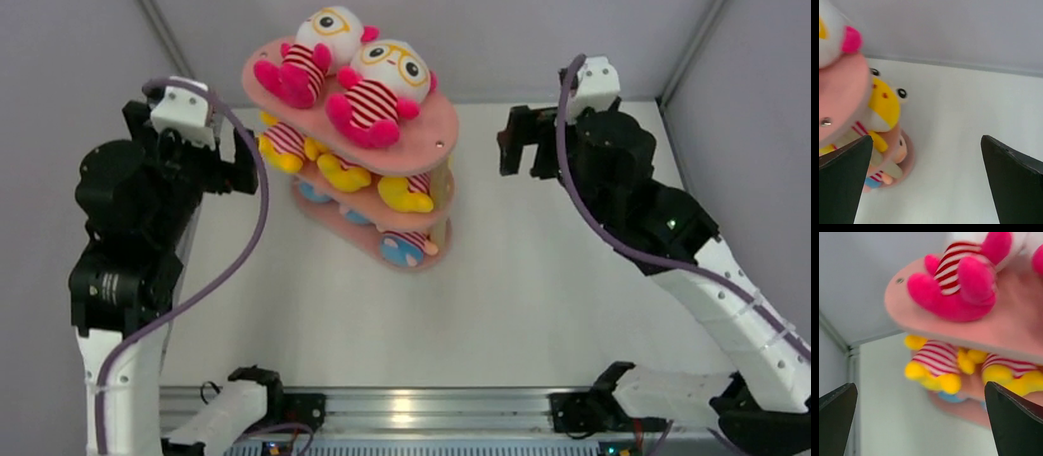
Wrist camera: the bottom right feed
how far do I still have to push forward to be even with the pink toy seen at (961,278)
Report lengths in mm. No need to be exact. Don't use digits.
one hundred twenty-two millimetres

Sideways distance, fingertips to the pink toy seen at (961,278) in mm? No need to be exact. Don't use digits.
right: forty-one millimetres

